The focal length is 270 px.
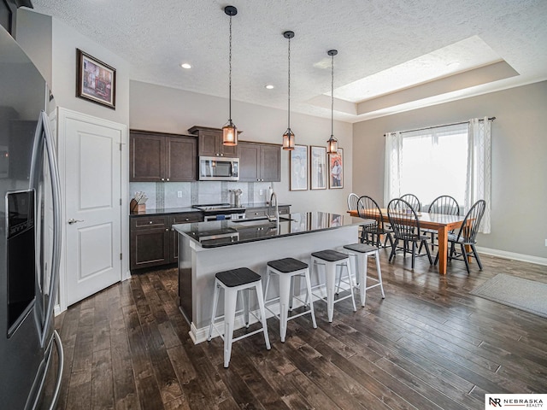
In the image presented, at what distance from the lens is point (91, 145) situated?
3227 mm

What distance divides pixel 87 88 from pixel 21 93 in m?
2.66

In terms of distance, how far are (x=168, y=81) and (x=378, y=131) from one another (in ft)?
16.3

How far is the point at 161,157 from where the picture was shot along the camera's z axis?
14.1 feet

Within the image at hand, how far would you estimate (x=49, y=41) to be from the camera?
2.83 m

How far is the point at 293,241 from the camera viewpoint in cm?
293

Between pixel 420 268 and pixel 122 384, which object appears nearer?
pixel 122 384

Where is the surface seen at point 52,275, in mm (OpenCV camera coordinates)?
(-1008, 322, 1253)

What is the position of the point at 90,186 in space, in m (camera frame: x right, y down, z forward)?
(-2.17, -0.22, 3.25)

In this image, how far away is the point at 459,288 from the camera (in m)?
3.54

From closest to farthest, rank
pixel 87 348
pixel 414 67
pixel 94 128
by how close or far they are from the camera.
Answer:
pixel 87 348 → pixel 94 128 → pixel 414 67

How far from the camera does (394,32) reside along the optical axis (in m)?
3.08

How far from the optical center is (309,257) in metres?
3.08

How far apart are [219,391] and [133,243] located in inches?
108

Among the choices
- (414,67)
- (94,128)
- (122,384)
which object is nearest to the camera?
(122,384)

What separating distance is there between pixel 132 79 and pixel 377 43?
3.68 m

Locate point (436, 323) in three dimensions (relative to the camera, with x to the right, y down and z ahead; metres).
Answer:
(1.59, 1.15, 2.68)

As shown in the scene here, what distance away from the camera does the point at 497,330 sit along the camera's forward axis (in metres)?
2.54

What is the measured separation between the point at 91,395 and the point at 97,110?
3.02 metres

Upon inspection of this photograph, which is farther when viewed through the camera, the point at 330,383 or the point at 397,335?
the point at 397,335

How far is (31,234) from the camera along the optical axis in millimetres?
1108

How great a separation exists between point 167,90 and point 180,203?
1965 mm
